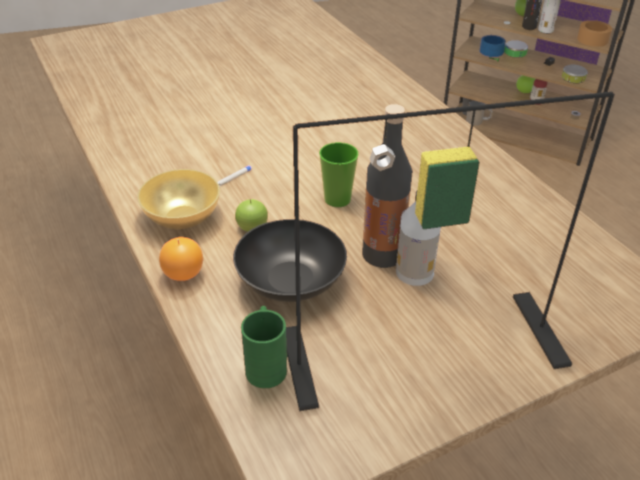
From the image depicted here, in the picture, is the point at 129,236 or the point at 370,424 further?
the point at 129,236

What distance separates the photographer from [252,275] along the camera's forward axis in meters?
1.26

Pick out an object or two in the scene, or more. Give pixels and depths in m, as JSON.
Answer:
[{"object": "bottle", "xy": [386, 198], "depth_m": 1.193}, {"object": "mug", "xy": [265, 355], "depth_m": 1.040}]

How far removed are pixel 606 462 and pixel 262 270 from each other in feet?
3.51

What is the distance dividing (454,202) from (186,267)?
1.670 feet

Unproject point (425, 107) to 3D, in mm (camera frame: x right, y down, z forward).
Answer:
(251, -315, 1721)

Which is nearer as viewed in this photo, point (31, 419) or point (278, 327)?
point (278, 327)

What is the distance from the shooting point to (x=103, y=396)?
1920mm

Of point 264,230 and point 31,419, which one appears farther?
point 31,419

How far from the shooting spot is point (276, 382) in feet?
3.57

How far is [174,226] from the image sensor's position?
132.7 cm

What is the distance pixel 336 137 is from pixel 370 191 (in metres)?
0.44

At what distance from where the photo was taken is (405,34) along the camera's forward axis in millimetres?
3613

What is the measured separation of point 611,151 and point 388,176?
196.6 cm

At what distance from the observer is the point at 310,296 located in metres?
1.18

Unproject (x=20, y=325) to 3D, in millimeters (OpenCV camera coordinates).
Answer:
(-873, 249, 2111)

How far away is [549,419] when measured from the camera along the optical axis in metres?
1.88

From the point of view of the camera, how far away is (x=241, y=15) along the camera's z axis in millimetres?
2113
